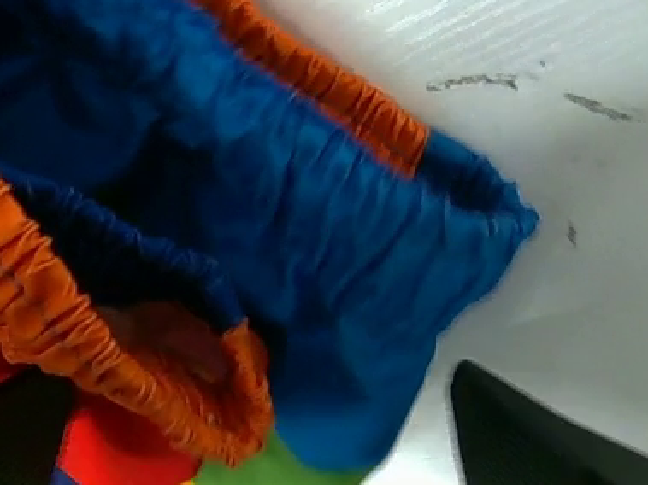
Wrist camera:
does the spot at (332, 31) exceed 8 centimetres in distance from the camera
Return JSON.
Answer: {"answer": true}
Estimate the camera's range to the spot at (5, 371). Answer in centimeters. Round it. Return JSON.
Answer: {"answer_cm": 11}
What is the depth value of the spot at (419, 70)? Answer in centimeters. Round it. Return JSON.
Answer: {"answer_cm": 12}
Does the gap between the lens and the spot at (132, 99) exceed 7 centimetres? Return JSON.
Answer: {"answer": true}
